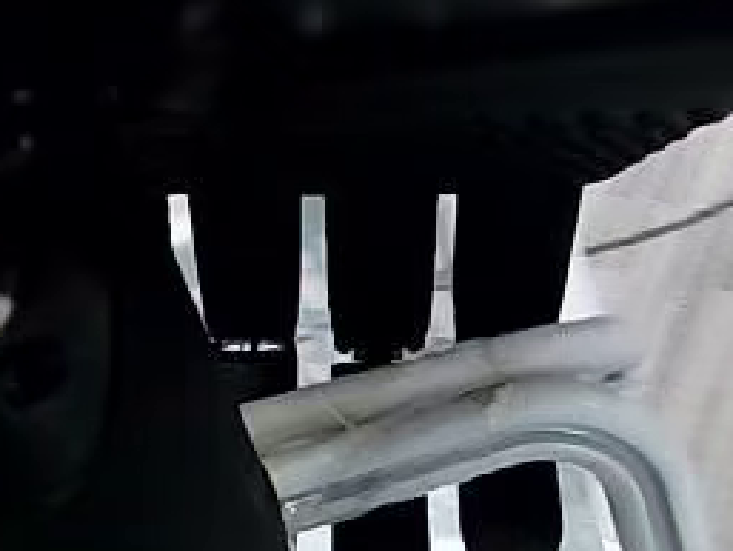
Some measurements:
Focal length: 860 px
1. Can you estimate how far the surface at (412, 458) is from the surface at (175, 421)? [centimetres]
3.9 centimetres
2. How far away does the surface at (377, 115) sit from the point where this was shot? [centimetres]
5.9 centimetres
3. Find the depth of the surface at (292, 481). [centimetres]
9.2 centimetres
4. I want the depth gap: how far behind the surface at (175, 421) is the surface at (298, 521)? [centimetres]
2.9 centimetres
5. Estimate the camera's range to the surface at (511, 346). [centimetres]
10.3 centimetres
6. How far is the surface at (412, 458) from me, looking through this camera? [centimetres]
9.7 centimetres
